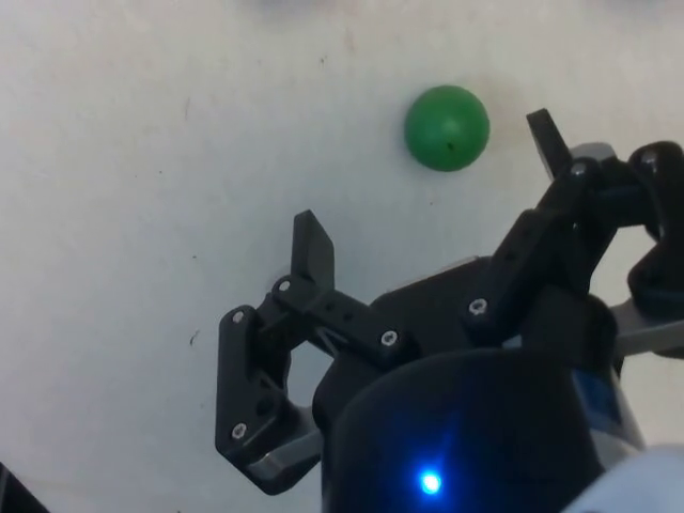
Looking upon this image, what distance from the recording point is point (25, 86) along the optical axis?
1.191 ft

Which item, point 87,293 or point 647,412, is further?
point 647,412

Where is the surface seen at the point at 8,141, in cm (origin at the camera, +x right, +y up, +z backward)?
(-19.7, 7.4, -38.3)

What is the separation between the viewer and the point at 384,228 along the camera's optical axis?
40.2 centimetres

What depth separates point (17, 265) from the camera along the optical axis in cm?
43.6

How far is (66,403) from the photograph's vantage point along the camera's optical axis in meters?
0.513

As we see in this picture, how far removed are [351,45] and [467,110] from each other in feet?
0.232

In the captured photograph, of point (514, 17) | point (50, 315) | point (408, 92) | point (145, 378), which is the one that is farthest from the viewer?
point (145, 378)

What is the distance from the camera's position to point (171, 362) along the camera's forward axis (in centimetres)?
48.0

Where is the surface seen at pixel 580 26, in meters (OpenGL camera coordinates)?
(0.118, 0.121, -0.328)

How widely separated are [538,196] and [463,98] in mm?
90

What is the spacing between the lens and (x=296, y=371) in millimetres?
477

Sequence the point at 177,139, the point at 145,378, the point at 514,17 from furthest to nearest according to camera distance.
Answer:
the point at 145,378 > the point at 177,139 > the point at 514,17

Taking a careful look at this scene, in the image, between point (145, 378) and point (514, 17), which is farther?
point (145, 378)

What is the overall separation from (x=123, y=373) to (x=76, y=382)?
40 millimetres

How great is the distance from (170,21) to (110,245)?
15.3 cm

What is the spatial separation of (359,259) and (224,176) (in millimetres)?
99

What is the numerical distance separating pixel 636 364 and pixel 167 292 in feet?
1.074

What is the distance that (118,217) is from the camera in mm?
409

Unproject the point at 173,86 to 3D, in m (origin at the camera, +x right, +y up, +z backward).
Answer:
(-0.093, 0.100, -0.358)

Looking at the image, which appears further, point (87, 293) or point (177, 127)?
point (87, 293)

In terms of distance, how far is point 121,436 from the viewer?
53.3 cm

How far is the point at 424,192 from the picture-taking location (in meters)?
0.386
